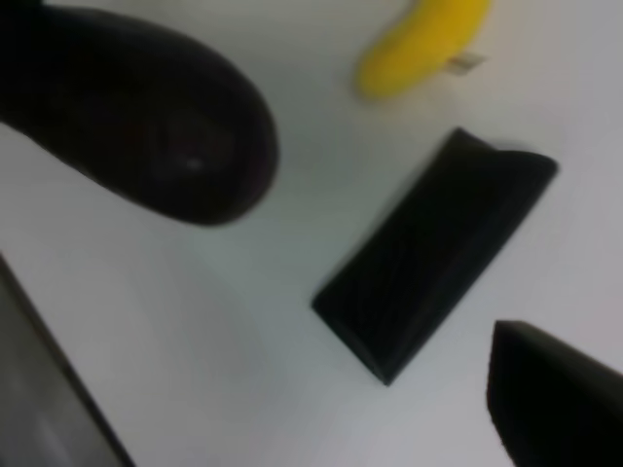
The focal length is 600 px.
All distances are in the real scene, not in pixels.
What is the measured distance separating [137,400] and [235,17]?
10.61 inches

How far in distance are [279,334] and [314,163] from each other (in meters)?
0.116

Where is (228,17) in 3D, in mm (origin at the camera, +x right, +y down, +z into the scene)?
(-63, -162, 426)

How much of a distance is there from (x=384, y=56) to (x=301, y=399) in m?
0.226

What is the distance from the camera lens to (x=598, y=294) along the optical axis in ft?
1.213

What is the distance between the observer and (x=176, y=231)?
15.88 inches

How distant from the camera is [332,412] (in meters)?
0.370

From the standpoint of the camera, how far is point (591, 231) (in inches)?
14.85

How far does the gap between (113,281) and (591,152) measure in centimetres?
32.2

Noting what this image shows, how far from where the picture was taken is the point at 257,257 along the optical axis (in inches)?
15.53

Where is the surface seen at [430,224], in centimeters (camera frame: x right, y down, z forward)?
(7.1, -1.4, 37.6)

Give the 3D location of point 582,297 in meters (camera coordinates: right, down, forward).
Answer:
(0.163, 0.032, 0.370)

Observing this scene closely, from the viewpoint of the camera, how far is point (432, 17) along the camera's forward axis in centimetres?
38.0

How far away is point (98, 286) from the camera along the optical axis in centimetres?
39.9

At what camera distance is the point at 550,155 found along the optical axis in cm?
38.9

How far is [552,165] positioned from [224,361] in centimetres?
23.9

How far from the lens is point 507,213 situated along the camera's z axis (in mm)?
364

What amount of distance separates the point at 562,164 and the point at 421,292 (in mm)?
125
